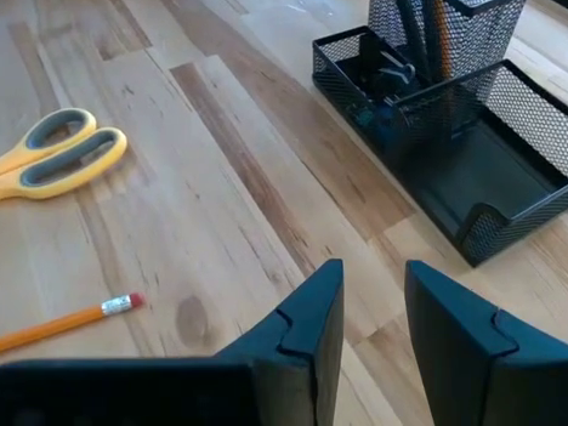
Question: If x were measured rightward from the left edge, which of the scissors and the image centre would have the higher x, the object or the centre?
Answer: The centre.

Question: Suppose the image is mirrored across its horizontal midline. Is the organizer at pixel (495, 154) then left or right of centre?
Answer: Right.

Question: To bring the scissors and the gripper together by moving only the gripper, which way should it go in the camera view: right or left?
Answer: Left.

